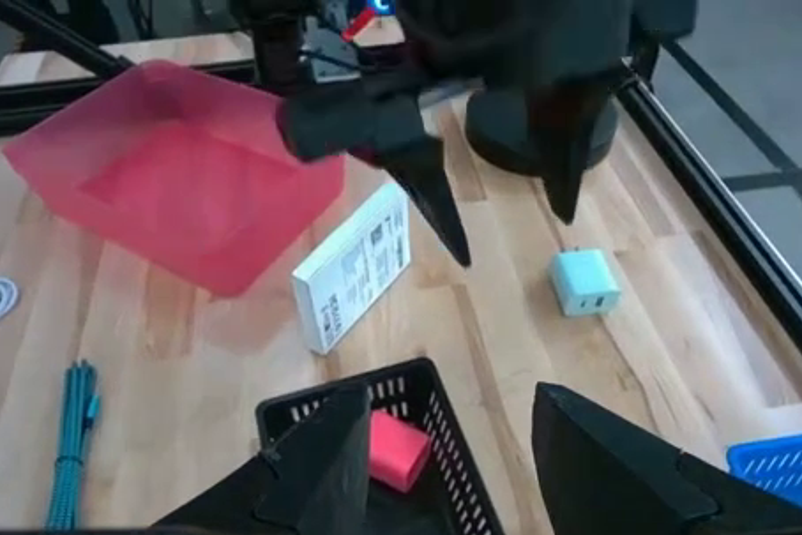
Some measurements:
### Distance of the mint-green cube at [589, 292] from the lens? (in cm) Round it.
44 cm

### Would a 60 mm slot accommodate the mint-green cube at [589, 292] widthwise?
yes

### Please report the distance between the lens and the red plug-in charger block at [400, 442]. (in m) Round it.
0.36 m

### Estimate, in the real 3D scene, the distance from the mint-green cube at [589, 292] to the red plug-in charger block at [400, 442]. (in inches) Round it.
8 in

